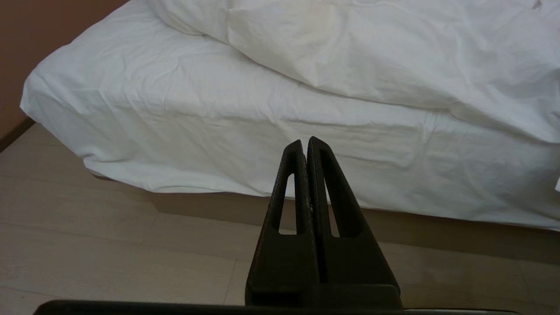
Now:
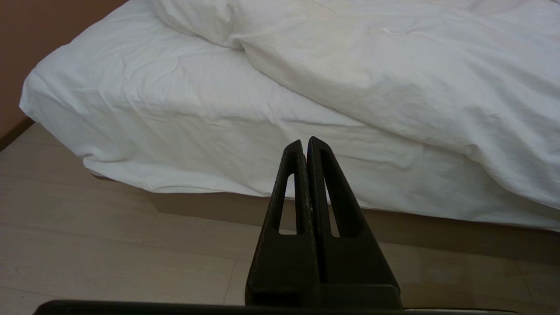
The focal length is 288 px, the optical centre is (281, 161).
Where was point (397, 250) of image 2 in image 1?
[397, 250]
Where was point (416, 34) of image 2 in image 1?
[416, 34]
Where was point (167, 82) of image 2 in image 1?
[168, 82]
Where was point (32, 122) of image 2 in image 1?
[33, 123]
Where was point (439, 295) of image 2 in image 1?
[439, 295]
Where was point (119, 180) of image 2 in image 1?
[120, 179]
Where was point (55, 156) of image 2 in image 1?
[56, 157]
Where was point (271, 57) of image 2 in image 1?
[271, 56]
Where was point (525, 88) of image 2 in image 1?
[525, 87]
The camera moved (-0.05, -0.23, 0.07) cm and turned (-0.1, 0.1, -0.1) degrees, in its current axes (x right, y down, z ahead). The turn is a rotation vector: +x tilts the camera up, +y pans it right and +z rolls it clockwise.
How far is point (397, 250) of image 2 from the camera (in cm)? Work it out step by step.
Same point in image 1: (397, 250)
Lens distortion: small
Without the rotation = (397, 250) rotated by (0.1, -0.1, 0.1) degrees = (396, 250)
Shift in x = 396 − 397 = -1 px, too small to triangulate
Estimated depth ≈ 91.0 cm
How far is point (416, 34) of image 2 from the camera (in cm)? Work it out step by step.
Same point in image 1: (416, 34)
Lens distortion: small
Without the rotation = (416, 34) rotated by (0.1, -0.1, 0.1) degrees = (416, 34)
Shift in x = 416 − 416 = 0 px, too small to triangulate
Estimated depth ≈ 52.2 cm
